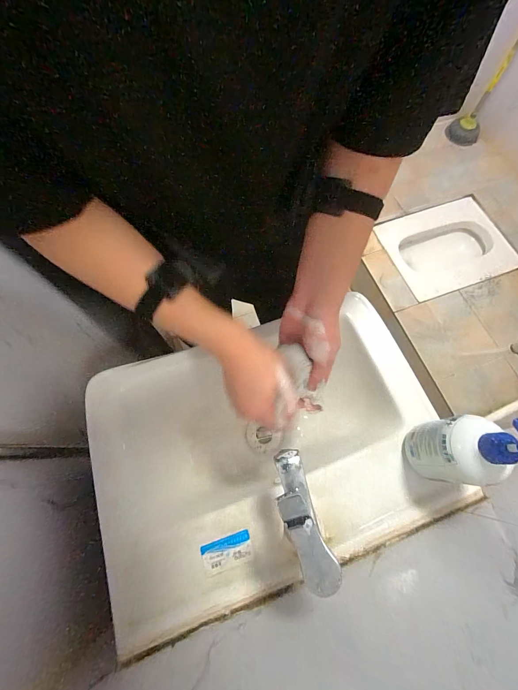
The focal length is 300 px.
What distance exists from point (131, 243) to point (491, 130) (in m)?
1.778

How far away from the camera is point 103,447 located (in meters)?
0.434

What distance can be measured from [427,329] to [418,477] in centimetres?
90.0

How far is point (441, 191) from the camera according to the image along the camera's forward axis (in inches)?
57.90

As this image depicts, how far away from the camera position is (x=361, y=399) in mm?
498

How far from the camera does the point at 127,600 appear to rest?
0.363 meters

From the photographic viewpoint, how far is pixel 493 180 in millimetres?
1379

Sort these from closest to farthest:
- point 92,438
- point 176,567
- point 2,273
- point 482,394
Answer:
1. point 176,567
2. point 92,438
3. point 2,273
4. point 482,394

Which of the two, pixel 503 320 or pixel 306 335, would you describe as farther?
pixel 503 320

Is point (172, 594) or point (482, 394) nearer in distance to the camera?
point (172, 594)

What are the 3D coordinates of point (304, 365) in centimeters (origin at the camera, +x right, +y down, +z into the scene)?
(5.5, 2.6, 36.3)

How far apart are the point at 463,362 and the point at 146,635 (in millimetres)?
1194

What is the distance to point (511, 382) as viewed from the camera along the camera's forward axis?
1.106 m

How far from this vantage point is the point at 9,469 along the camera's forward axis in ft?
1.281

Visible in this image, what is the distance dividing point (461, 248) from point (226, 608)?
1575 mm

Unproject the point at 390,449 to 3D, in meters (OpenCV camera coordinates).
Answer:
(0.193, 0.153, 0.437)

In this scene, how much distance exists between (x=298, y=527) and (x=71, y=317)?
701mm

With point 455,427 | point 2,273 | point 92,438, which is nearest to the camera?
point 455,427

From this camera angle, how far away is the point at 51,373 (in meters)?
0.565

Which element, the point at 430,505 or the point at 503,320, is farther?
the point at 503,320

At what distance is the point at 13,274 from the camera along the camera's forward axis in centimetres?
55.2

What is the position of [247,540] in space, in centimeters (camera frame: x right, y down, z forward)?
(-1.5, 25.7, 39.1)

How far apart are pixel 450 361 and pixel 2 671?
1278 mm
